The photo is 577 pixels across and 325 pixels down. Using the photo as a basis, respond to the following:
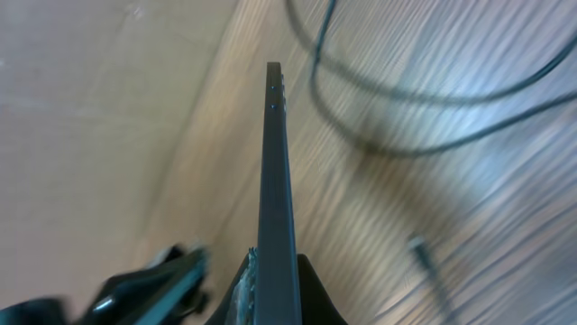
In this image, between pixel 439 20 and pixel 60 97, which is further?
pixel 60 97

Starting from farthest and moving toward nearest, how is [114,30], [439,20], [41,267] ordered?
[41,267] → [114,30] → [439,20]

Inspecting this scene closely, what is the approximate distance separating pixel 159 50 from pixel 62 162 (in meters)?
0.20

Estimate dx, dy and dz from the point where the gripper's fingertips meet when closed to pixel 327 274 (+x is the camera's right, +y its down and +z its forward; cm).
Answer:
(4.4, 8.3, 20.8)

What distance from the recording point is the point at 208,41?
413 mm

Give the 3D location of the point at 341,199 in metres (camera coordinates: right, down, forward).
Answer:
(0.056, 0.038, 0.297)

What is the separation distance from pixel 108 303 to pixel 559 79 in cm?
31.2

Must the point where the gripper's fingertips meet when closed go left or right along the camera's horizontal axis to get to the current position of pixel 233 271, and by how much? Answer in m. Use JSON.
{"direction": "left", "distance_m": 0.070}

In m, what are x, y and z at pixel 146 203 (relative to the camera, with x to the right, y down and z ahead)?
(-0.247, 0.075, 0.515)

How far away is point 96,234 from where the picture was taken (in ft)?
1.59

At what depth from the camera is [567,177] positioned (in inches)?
7.64

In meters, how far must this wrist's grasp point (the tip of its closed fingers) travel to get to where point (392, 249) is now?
0.20

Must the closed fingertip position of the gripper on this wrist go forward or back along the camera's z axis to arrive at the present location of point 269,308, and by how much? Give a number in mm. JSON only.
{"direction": "back", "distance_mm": 35}

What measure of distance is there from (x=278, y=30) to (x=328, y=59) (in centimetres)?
8.8

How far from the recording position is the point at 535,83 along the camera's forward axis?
0.672ft

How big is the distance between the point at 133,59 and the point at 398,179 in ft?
1.12

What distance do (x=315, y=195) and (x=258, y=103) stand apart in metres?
0.14

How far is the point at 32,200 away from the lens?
1.267ft

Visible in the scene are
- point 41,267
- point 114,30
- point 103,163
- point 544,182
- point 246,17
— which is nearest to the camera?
point 544,182

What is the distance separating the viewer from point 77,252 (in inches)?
18.90

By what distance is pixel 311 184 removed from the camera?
0.32 meters

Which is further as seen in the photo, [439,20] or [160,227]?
[160,227]

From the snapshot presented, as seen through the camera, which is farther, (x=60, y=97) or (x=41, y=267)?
(x=41, y=267)

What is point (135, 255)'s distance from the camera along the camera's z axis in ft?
1.86

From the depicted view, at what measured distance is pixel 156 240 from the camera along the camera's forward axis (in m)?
0.52

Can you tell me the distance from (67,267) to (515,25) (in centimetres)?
66.1

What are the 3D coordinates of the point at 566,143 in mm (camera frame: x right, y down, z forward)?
(189, -12, 195)
